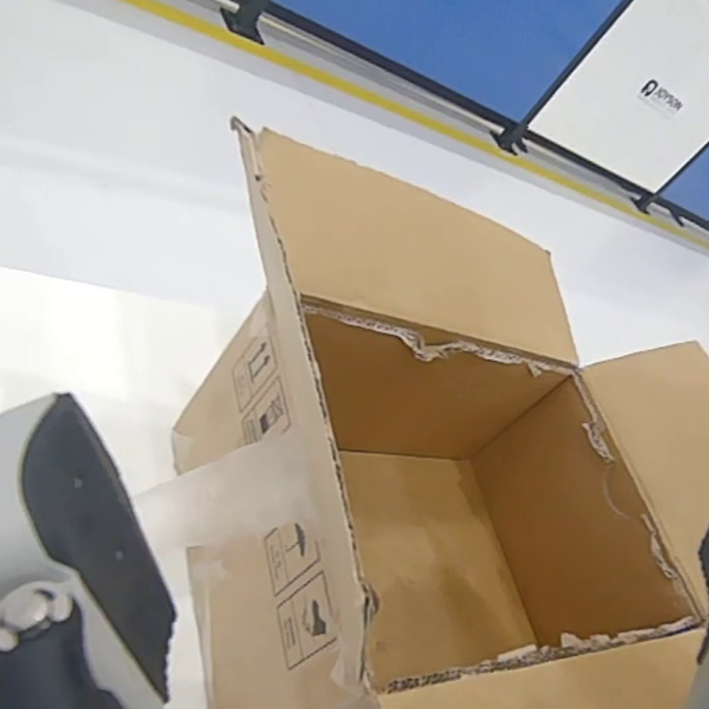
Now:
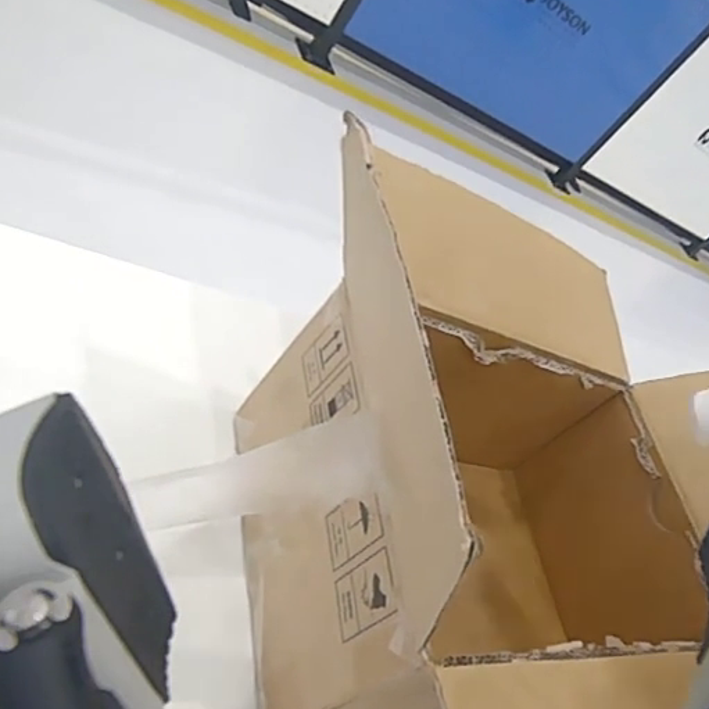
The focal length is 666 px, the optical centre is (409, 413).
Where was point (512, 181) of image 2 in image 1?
[458, 145]
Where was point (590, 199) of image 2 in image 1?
[537, 158]
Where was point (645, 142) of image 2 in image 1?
[589, 97]
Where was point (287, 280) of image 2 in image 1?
[229, 265]
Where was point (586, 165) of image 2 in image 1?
[531, 125]
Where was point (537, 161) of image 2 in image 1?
[482, 123]
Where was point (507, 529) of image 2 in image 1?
[465, 521]
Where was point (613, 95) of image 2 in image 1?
[553, 50]
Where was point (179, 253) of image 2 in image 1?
[112, 244]
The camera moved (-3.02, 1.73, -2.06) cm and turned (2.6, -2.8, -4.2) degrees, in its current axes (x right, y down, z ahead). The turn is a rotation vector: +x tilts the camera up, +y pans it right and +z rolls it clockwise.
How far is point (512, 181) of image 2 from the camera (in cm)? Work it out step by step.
Same point in image 1: (458, 145)
Lens distortion: small
Corrected for the turn = (458, 145) rotated by (-2.6, 2.8, 4.2) degrees = (508, 184)
Shift in x = 508 - 512 = -4 px, too small to triangulate
Depth by eye ≈ 279.2 cm
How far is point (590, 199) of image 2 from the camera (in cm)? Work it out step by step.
Same point in image 1: (537, 158)
Lens distortion: small
Corrected for the turn = (537, 158) rotated by (-2.6, 2.8, 4.2) degrees = (586, 201)
Shift in x = 586 - 590 = -4 px, too small to triangulate
Depth by eye ≈ 325.5 cm
